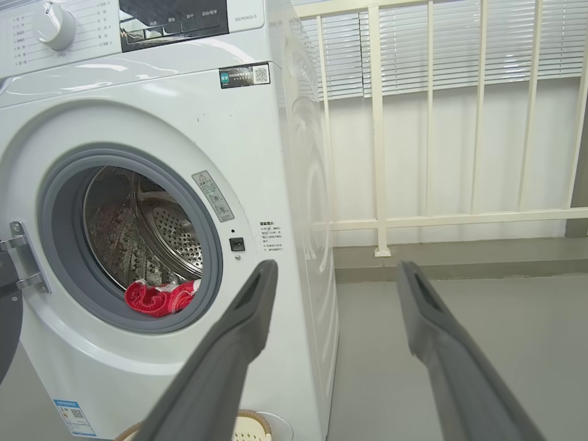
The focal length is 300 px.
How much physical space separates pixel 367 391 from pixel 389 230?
36.85 inches

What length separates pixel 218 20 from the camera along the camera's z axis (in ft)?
1.33

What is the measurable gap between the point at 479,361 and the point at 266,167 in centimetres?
39.5

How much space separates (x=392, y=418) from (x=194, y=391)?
755 millimetres

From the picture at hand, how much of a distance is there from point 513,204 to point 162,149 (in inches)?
57.27

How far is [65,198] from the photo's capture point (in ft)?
1.88

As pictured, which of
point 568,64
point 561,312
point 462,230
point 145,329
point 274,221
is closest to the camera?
point 274,221

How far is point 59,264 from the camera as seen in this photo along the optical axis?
0.58m

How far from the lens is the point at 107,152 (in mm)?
498

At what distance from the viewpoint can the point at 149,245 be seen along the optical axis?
3.116ft

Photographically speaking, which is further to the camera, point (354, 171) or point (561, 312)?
point (354, 171)

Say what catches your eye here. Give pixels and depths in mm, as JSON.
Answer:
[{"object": "white railing", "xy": [486, 214], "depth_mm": 1267}, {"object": "white washing machine", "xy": [138, 111], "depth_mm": 458}]

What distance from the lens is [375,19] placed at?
1.17 m

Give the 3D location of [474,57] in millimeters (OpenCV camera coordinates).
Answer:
(736, -667, 1190)

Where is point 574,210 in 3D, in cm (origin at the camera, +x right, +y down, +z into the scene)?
(123.3, -5.1, 118.2)

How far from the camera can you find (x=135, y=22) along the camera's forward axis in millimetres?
430

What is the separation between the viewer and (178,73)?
1.410ft

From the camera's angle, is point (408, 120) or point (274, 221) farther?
point (408, 120)
